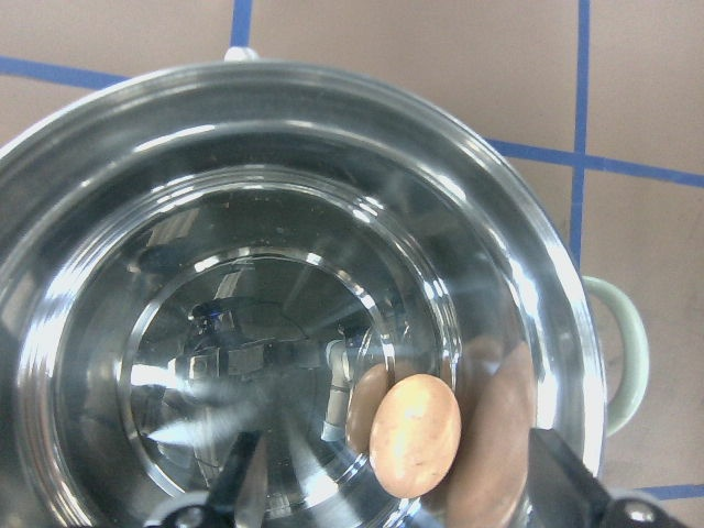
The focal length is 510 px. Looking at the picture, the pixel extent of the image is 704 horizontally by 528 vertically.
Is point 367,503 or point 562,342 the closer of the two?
point 562,342

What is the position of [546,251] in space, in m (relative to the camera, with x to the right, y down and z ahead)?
(0.072, -0.004, 0.193)

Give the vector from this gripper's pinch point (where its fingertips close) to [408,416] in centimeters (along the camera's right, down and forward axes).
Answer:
(1.3, 1.5, 8.4)

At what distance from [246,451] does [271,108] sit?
0.113 metres

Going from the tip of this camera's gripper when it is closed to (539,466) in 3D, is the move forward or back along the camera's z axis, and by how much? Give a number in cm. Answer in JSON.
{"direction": "back", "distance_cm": 2.1}

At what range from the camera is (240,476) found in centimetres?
12.2

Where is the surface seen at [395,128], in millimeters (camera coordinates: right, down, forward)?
(14, -50, 187)

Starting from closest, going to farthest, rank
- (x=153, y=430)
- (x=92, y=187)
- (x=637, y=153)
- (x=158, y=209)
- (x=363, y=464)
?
1. (x=92, y=187)
2. (x=158, y=209)
3. (x=153, y=430)
4. (x=363, y=464)
5. (x=637, y=153)

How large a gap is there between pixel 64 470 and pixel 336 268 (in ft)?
0.503

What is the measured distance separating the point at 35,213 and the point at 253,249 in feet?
0.363

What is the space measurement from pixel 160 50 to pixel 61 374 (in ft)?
0.586

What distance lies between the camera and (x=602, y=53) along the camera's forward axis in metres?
0.370

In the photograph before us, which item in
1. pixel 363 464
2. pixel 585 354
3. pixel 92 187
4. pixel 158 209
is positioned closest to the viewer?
pixel 92 187

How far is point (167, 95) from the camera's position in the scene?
163 millimetres

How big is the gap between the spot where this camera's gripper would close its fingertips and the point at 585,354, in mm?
87

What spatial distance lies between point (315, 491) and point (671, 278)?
0.990 feet

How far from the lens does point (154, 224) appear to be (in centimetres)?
22.4

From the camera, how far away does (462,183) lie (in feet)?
0.652

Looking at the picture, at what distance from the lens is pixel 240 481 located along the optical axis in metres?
0.120

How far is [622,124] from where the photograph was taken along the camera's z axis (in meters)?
0.373

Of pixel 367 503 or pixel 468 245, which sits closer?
pixel 468 245

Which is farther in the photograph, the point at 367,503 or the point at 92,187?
the point at 367,503

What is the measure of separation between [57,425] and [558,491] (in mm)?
201

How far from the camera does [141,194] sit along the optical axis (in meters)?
0.203

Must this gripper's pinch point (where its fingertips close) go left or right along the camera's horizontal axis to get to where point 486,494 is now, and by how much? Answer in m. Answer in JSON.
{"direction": "right", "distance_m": 0.045}

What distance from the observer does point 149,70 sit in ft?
0.916

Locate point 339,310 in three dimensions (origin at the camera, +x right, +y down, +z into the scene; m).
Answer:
(-0.009, 0.026, 0.274)
